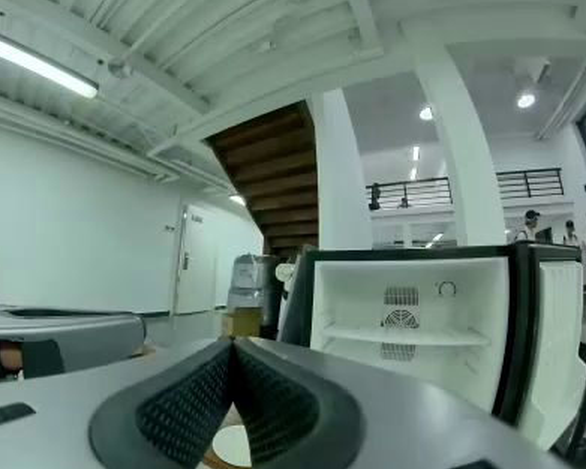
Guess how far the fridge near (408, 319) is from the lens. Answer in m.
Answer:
0.62 meters
